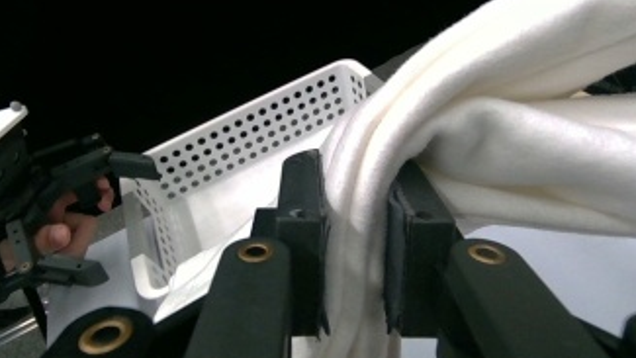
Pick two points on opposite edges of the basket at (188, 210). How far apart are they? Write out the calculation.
Real span ~ 28.2 cm
Edge pixels: (130, 243), (359, 63)
Span in pixels = sqrt((359 - 130)**2 + (243 - 63)**2) = 291 px
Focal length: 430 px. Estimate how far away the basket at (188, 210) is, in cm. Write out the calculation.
Depth = focal length * real span / span in pixels = 430 * 28.2 / 291 = 41.7 cm
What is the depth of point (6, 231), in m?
0.307
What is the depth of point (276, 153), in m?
0.490
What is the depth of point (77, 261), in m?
0.278
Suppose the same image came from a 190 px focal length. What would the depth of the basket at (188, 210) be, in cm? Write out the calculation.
Depth = focal length * real span / span in pixels = 190 * 28.2 / 291 = 18.4 cm
